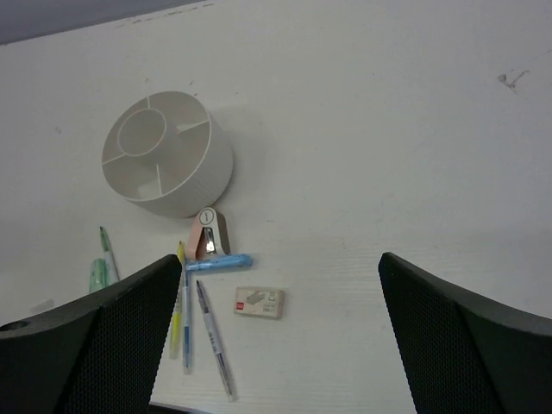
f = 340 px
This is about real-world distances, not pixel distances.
The spot at pixel (464, 146) and the spot at pixel (97, 239) sit about 510 mm from each other.
From the lens, the spot at pixel (368, 245) is about 394 mm away.
The spot at pixel (97, 239) lies at roughly 492 mm from the camera.
The distance of the spot at pixel (151, 191) from the spot at pixel (291, 214) is about 190 mm.
Of the pair the spot at pixel (90, 150) and the spot at pixel (464, 146), the one farther out is the spot at pixel (90, 150).
The z-distance from the camera to the spot at pixel (151, 191) is 453 mm.
The depth of the spot at pixel (416, 134) is 424 mm.
In camera coordinates, the spot at pixel (291, 214) has a depth of 430 mm.
